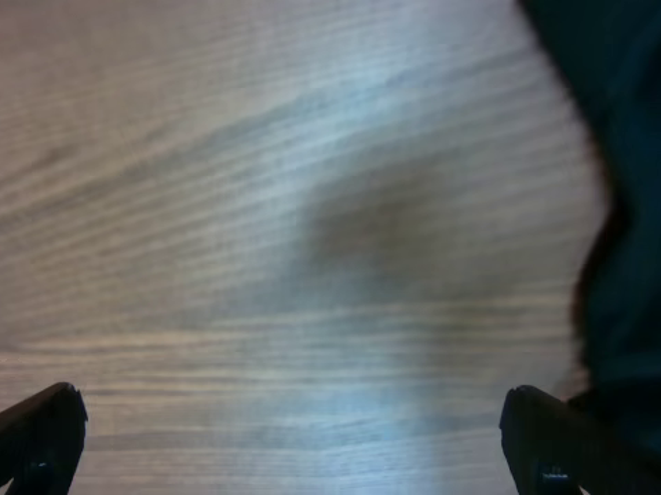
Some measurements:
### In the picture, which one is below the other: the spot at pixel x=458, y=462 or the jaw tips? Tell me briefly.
In the picture, the spot at pixel x=458, y=462 is below the jaw tips.

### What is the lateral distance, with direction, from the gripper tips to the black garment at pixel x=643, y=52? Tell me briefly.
Should be 15.5 centimeters to the right.

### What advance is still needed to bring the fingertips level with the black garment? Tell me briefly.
Still 14.4 centimeters.

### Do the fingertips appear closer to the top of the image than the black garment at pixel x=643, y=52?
No.

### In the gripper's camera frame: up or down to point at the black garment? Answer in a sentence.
It has to go up to point at the black garment.

